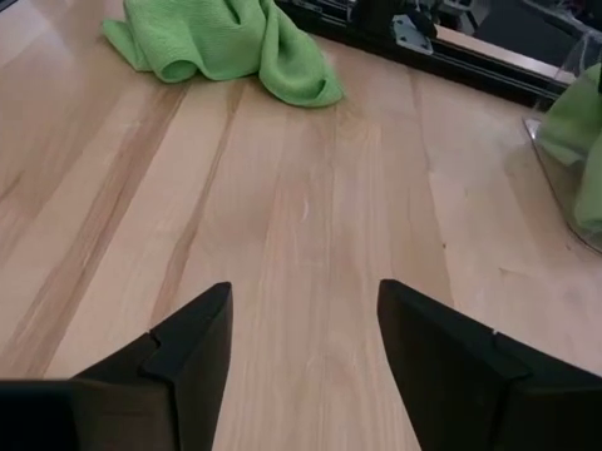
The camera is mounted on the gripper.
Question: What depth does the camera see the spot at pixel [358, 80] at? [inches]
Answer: 18.5 inches.

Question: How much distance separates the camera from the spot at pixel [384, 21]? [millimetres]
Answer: 510 millimetres.

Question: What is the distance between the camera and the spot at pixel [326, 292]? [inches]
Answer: 10.5 inches.

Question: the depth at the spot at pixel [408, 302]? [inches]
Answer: 3.6 inches.

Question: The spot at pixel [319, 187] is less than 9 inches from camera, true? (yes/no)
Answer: No.

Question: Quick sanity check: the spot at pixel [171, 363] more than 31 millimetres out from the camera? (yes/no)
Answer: Yes.

